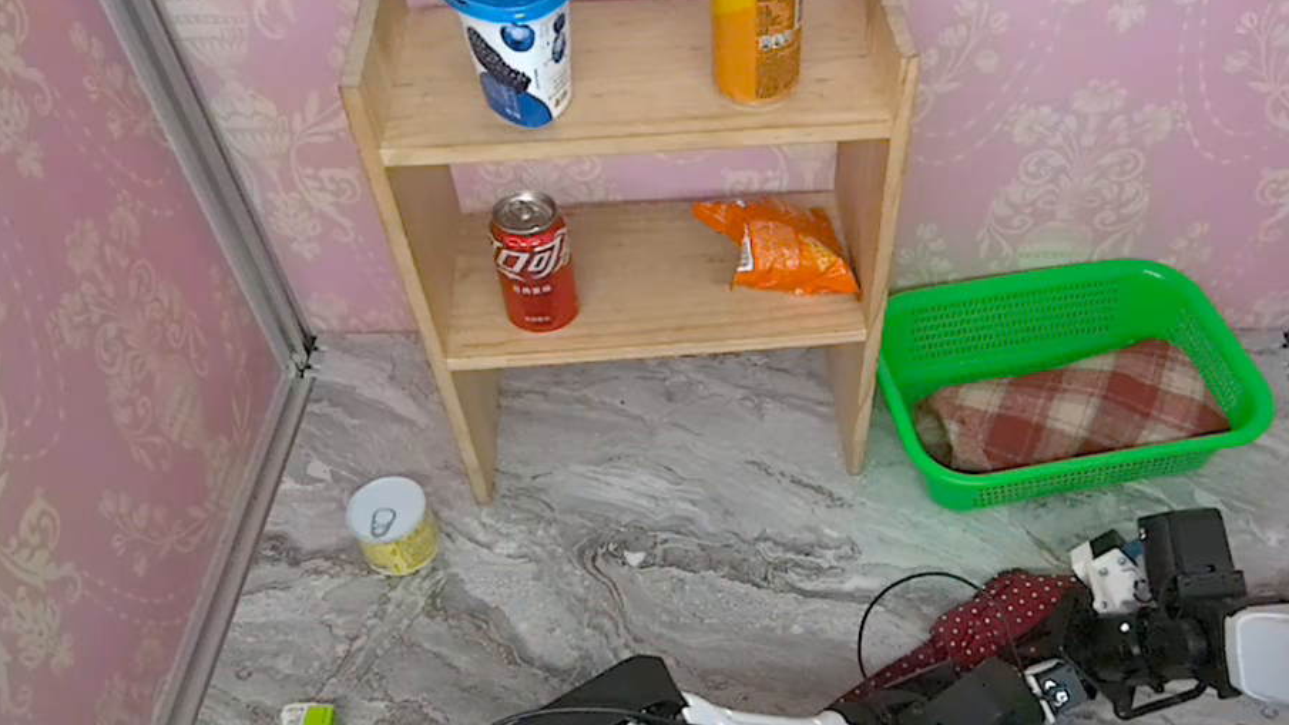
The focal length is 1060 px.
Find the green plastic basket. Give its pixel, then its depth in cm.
(935, 332), 117.2 cm
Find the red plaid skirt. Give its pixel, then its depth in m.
(1128, 392), 1.072 m
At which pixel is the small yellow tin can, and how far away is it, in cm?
(396, 526), 100.5 cm
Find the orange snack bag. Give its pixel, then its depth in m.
(782, 248), 0.920 m
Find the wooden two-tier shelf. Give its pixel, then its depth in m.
(658, 281), 0.992 m
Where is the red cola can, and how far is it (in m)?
(540, 287), 0.890 m
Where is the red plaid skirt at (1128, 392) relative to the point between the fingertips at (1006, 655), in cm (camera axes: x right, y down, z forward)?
15.5, -24.1, 12.6
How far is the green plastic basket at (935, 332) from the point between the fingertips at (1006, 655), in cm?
38.5
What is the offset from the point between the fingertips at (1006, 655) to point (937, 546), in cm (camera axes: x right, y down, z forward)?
-4.3, -8.8, 10.3
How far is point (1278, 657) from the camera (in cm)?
65.4
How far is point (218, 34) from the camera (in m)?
0.97
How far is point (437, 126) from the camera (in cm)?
77.3
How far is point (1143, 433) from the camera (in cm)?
104.3
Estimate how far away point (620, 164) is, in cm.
107.9
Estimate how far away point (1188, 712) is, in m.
0.94
